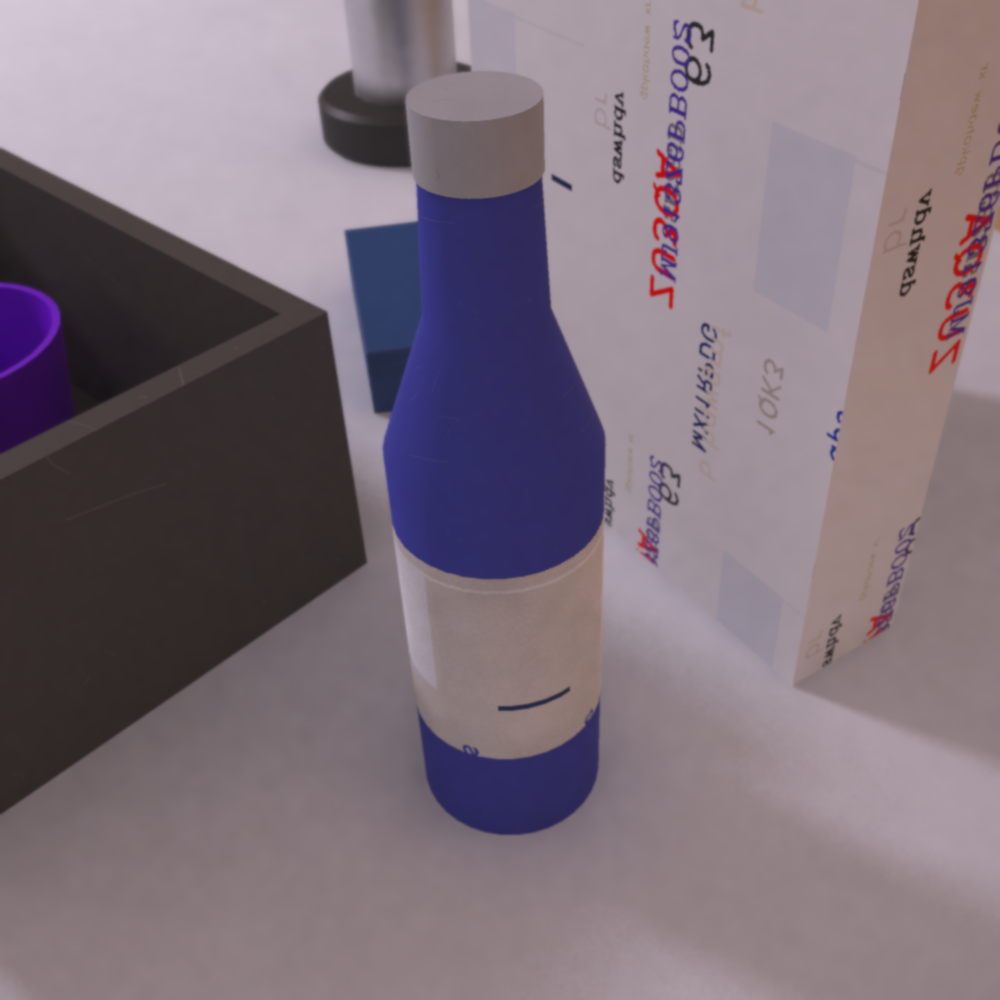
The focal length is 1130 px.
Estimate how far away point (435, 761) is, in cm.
36.3
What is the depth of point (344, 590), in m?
0.461
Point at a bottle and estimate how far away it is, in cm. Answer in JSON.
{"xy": [495, 475], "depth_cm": 27.8}
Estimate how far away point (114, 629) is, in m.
0.386
